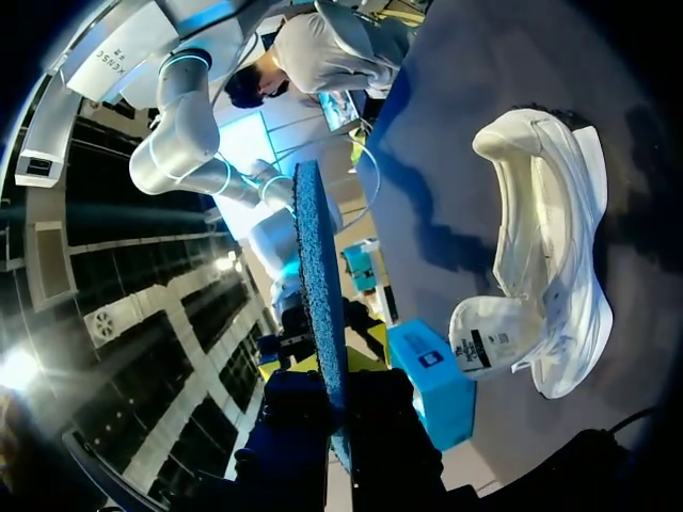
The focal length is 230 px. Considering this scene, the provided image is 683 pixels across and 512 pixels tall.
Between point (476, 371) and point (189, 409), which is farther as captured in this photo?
point (189, 409)

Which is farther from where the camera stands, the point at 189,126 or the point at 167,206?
the point at 167,206

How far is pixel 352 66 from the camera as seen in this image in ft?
1.990

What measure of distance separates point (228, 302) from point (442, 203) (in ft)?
20.847

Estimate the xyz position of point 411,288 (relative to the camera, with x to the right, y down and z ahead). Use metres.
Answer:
(0.246, 0.095, 0.748)

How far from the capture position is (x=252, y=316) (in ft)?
21.402

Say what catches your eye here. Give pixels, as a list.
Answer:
- insole (319, 287)
- shoe (550, 246)

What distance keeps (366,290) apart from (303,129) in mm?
1501

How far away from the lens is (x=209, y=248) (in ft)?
17.951

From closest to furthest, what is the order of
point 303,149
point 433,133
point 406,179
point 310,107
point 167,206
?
point 433,133, point 406,179, point 310,107, point 303,149, point 167,206

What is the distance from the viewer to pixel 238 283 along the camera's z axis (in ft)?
21.007

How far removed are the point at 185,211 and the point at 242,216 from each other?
14.405ft

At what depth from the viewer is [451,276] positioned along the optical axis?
442 millimetres

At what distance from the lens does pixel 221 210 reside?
1.754 meters

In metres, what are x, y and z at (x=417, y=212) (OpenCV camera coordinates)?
(0.191, -0.118, 0.522)

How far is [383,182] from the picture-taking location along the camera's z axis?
69.1 cm

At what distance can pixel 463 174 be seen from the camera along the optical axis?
29.5 cm

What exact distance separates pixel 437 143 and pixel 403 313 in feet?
2.499
